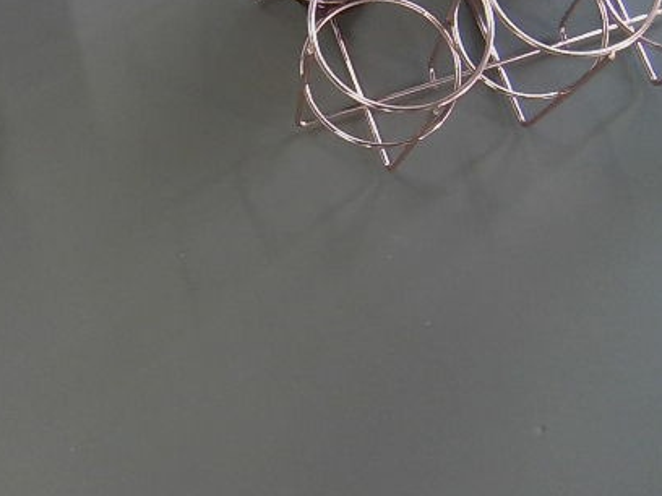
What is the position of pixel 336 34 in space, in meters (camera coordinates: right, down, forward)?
(0.003, -0.133, 0.471)

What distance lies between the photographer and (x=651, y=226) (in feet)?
1.558

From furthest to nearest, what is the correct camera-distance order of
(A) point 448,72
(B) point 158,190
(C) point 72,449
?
1. (A) point 448,72
2. (B) point 158,190
3. (C) point 72,449

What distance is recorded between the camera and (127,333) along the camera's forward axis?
1.414ft

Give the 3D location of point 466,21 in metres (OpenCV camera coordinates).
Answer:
(0.085, -0.143, 0.482)

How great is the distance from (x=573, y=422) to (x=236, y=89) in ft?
0.918

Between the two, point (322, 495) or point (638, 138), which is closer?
point (322, 495)

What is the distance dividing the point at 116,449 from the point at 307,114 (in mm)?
228

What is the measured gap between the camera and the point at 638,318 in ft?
1.527

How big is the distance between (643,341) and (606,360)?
0.084ft

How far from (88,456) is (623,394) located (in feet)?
1.018

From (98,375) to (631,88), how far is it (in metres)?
0.370

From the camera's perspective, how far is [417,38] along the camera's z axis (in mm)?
477

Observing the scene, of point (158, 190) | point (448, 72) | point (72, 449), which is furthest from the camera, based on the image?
point (448, 72)

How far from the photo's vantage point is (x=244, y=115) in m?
0.458

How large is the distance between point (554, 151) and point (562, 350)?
0.121 meters

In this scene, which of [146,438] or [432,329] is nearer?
[146,438]

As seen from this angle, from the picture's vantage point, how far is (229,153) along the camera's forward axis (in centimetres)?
45.3

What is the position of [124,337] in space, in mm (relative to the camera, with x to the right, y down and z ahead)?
(-120, 52, 430)

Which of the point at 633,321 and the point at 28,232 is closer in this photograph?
the point at 28,232

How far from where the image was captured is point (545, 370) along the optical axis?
455mm

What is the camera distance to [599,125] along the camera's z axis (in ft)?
1.578

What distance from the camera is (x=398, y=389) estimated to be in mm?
444
